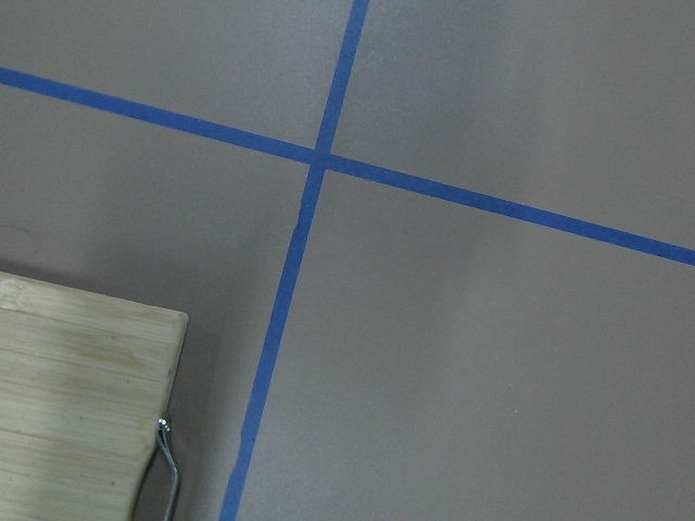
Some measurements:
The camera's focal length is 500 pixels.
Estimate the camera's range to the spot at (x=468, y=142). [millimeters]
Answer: 335 mm
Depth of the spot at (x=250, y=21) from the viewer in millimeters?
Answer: 326 mm
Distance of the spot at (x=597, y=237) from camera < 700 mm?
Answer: yes
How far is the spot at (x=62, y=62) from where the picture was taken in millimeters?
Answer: 315 mm
